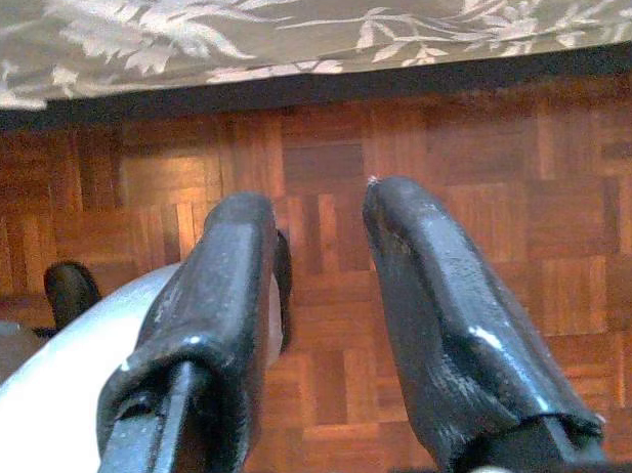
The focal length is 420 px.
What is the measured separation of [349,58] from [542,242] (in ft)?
1.56

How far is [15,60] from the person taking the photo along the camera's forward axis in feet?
1.27

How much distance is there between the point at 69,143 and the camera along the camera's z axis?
68.8 cm

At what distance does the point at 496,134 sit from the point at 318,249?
0.35m

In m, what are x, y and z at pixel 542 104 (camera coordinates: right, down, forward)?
(0.374, -0.218, 0.676)

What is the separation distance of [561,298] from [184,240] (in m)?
0.65

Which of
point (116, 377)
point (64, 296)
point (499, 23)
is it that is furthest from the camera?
point (64, 296)

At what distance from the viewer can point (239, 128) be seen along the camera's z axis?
685mm

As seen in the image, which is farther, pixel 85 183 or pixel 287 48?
pixel 85 183

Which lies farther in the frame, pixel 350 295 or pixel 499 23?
pixel 350 295

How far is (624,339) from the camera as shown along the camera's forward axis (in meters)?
0.70

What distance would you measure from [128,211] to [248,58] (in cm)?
38.9

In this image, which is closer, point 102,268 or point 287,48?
point 287,48

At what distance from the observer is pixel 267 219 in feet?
0.27

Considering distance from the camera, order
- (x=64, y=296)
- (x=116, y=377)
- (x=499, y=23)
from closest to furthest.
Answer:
(x=116, y=377)
(x=499, y=23)
(x=64, y=296)

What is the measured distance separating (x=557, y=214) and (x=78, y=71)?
2.353 feet

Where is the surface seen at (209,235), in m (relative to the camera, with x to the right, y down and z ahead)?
(-0.018, 0.000, 0.071)

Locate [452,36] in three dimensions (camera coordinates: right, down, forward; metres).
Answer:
(0.138, -0.203, 0.414)

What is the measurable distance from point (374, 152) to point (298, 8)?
352 millimetres

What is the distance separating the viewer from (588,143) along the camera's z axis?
681mm

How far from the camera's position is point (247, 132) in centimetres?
68.5

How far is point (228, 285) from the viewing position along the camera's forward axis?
6.2 centimetres

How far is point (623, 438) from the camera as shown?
2.363 ft
